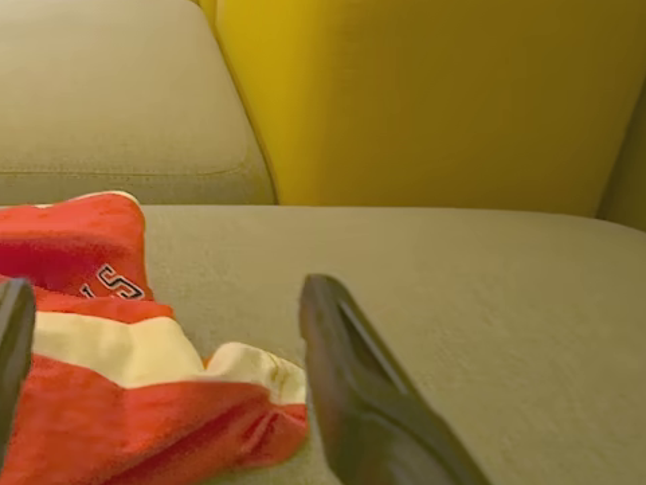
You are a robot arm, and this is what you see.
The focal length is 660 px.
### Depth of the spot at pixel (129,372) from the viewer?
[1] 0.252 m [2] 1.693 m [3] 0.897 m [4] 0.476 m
1

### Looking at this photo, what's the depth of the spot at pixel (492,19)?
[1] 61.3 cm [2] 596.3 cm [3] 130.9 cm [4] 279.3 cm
1

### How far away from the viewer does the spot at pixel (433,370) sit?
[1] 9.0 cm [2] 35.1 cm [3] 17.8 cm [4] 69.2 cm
2

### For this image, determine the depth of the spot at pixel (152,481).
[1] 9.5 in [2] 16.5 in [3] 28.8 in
1

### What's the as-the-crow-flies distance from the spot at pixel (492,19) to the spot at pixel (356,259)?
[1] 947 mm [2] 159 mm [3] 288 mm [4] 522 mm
3

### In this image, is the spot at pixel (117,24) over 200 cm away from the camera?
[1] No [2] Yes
1

